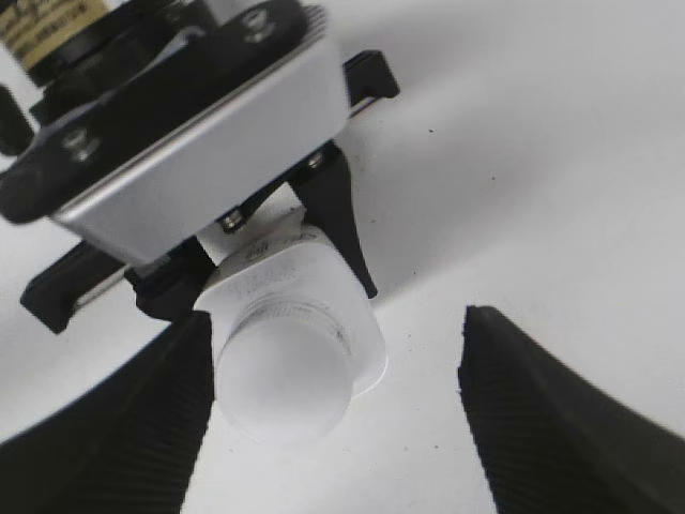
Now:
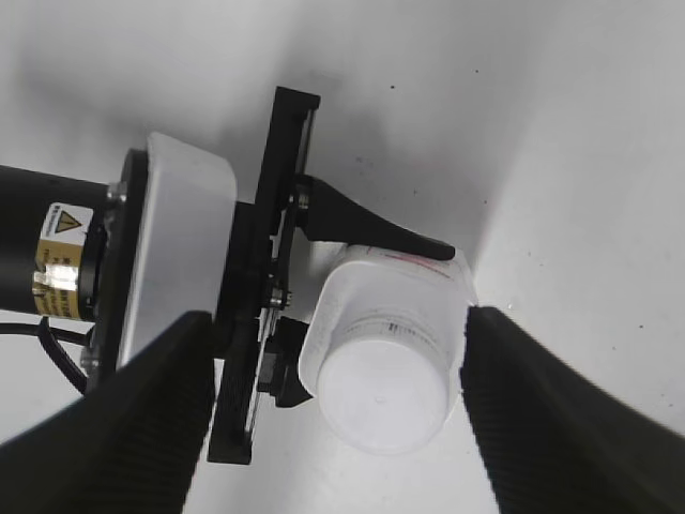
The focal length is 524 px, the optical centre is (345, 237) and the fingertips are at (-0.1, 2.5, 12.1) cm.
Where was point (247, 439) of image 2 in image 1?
[72, 310]
